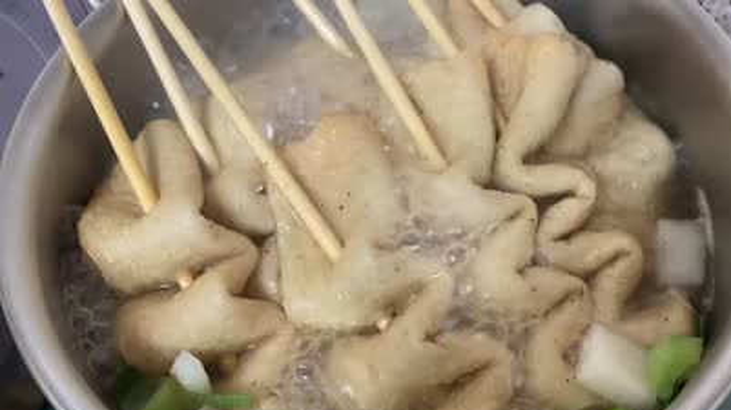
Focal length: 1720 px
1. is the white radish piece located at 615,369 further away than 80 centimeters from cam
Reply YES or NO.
NO
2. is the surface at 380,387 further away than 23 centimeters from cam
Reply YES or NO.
YES
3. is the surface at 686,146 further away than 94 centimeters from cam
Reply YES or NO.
NO
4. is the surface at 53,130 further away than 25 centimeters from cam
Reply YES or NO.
YES
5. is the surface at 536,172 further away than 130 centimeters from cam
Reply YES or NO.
NO
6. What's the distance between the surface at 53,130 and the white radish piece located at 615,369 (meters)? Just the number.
0.197
